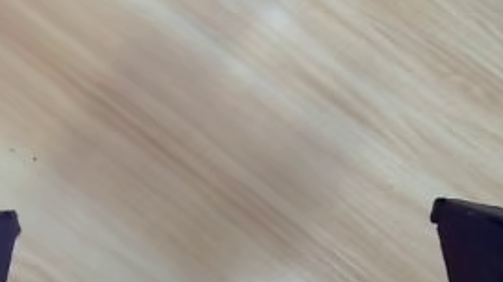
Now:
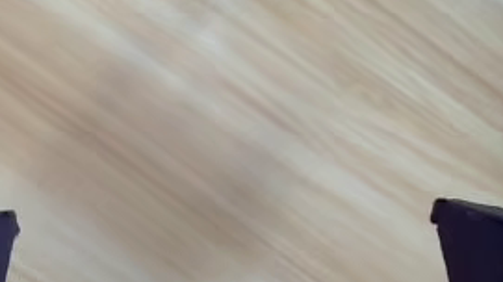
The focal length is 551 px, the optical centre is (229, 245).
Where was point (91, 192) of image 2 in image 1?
[140, 195]
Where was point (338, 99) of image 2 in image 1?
[430, 92]
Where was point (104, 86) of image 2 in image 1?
[157, 72]
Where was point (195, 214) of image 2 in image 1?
[257, 224]
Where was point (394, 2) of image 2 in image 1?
out of view
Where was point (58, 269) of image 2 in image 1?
out of view
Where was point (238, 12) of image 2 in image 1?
out of view
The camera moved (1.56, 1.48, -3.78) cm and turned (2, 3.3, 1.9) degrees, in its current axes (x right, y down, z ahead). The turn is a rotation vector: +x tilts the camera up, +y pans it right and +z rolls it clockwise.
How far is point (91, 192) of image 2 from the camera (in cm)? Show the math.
Match in image 1: (140, 195)
Lens distortion: small
With the camera's turn undone = (140, 195) rotated by (-2, -3.3, -1.9) degrees = (106, 217)
Disparity in y = 217 - 192 = 25 px
Pixels from centre = 217 - 245 = -28 px
Depth = (focal length * move down - pixels from centre * move ahead) / disparity = (551 * 1.48 - (-28) * (-3.78)) / 25 = (815.48 - 105.84) / 25 = 709.64 / 25 = 28.4 cm
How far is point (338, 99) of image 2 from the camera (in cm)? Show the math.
Match in image 1: (430, 92)
Lens distortion: small
With the camera's turn undone = (430, 92) rotated by (-2, -3.3, -1.9) degrees = (388, 109)
Disparity in x = 388 - 338 = 50 px
Pixels from centre = 388 - 229 = 159 px
Depth = (focal length * move right - pixels from centre * move ahead) / disparity = (551 * 1.56 - 159 * (-3.78)) / 50 = (859.56 - (-601.02)) / 50 = 1460.58 / 50 = 29.2 cm
